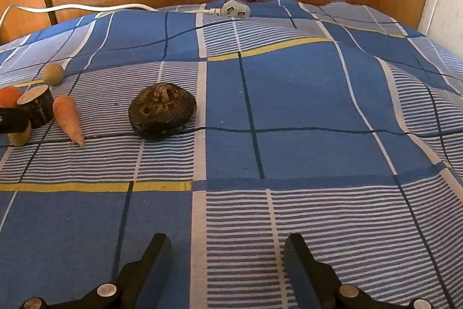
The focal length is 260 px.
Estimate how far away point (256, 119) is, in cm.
18.8
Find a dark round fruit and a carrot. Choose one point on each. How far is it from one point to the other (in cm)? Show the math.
Dark round fruit: pixel (162, 108), depth ~ 16.5 cm
Carrot: pixel (65, 110), depth ~ 17.7 cm
Offset across the image ~ 8.7 cm
Depth offset = 17.7 - 16.5 = 1.2 cm
Straight-line distance = sqrt(offset across the image**2 + depth offset**2) = sqrt(8.7**2 + 1.2**2) = 8.8 cm
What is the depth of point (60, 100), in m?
0.18
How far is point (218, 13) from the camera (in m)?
0.31
